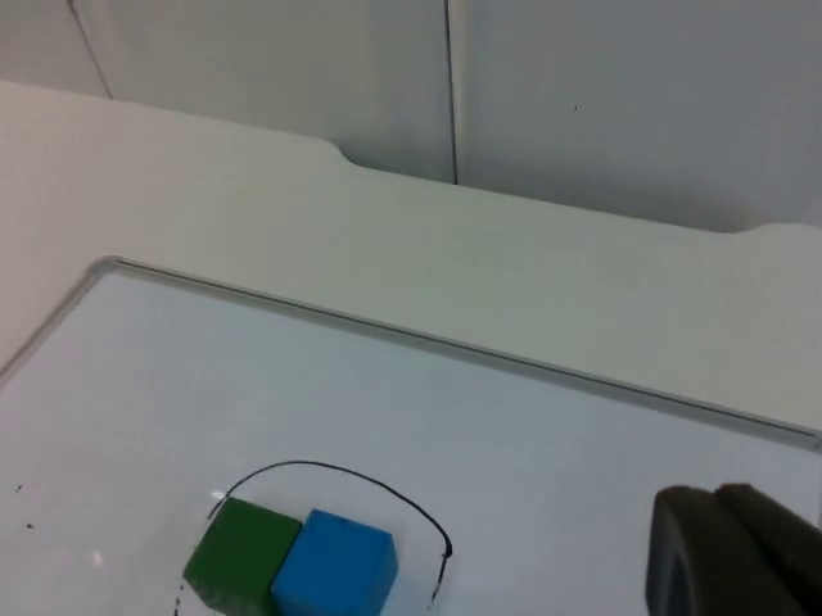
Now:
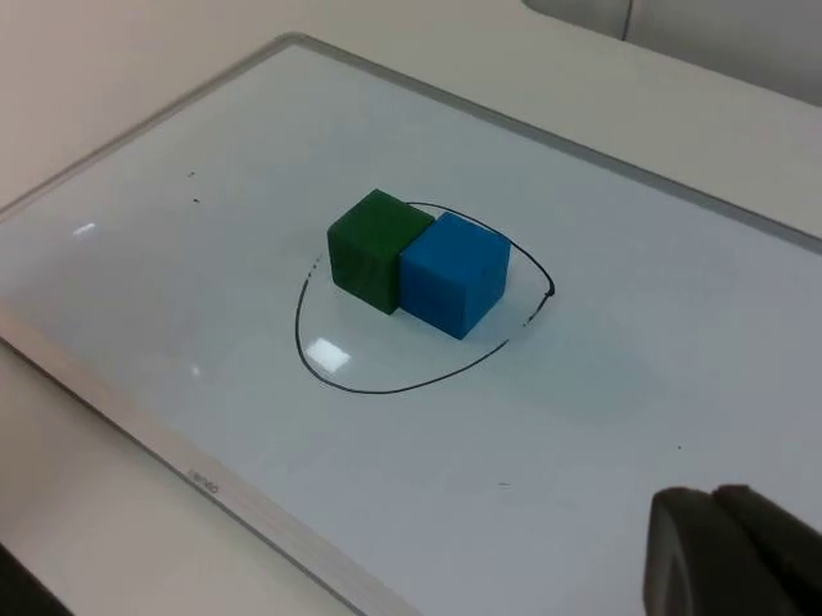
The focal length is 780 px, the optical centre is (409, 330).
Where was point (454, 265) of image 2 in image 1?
[334, 589]
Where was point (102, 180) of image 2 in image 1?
out of view
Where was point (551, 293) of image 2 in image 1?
[449, 553]
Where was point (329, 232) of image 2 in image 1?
[186, 574]
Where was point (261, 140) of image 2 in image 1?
[92, 417]
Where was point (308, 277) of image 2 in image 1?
[177, 605]
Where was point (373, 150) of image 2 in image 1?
[221, 400]
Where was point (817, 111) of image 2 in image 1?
[664, 234]
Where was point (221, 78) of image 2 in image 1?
[33, 342]
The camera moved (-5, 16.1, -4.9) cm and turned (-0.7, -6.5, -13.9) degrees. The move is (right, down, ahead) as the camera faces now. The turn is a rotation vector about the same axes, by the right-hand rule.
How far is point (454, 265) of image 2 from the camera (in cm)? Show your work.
Match in image 1: (334, 589)
Lens distortion: small
Corrected for the turn = (334, 589) rotated by (0.7, 6.5, 13.9) degrees = (364, 562)
Disparity in y = 562 - 265 = 297 px
Pixels from centre = 562 - 330 = 232 px
Depth = (focal length * move down - pixels from centre * move ahead) / disparity = (780 * 16.1 - 232 * (-4.9)) / 297 = (12558 - (-1136.8)) / 297 = 13694.8 / 297 = 46.1 cm
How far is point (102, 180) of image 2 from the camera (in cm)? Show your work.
Match in image 1: out of view, so can't triangulate
Depth by eye ≈ 60.2 cm
